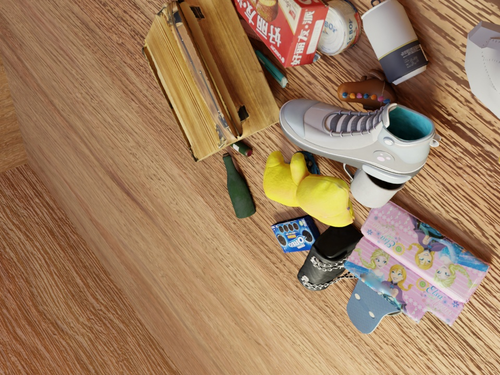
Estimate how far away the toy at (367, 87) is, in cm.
77.2
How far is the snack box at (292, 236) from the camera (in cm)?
116.6
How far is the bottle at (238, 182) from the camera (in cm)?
124.9
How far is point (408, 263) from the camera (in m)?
0.837
